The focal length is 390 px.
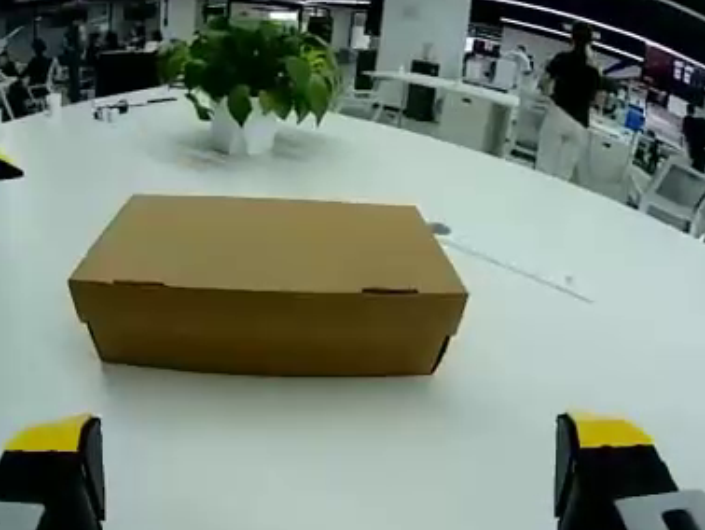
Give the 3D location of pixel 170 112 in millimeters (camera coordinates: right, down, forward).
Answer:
(-591, -496, 1120)

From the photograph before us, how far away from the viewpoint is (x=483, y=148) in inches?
120.37

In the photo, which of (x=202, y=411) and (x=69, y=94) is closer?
(x=202, y=411)

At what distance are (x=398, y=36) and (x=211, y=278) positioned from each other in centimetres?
585.8

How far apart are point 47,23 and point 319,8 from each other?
14.984 feet

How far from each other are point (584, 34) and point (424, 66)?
10.323 ft

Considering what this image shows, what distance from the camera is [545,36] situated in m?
5.189

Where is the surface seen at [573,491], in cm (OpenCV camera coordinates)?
(5.6, 5.7, 7.5)

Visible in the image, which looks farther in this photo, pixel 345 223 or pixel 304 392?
pixel 345 223

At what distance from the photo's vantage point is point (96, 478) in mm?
72

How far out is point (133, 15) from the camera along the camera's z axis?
4.826 metres

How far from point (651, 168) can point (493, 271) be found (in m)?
2.306

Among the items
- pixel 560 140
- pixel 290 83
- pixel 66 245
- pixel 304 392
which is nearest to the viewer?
pixel 304 392

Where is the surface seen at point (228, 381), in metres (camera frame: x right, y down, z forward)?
(-0.098, 0.095, 0.295)

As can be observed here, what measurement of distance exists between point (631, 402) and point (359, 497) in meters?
0.291

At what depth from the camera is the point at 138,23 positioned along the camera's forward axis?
16.239 ft

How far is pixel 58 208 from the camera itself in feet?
1.647

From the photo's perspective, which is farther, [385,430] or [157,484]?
[385,430]

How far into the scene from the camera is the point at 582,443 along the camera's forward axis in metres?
0.087

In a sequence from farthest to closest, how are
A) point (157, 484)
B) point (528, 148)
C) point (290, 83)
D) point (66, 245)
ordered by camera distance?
point (528, 148)
point (290, 83)
point (66, 245)
point (157, 484)

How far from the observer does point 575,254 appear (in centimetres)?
57.0

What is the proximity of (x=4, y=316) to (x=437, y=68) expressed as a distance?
5518mm

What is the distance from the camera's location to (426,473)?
247 mm
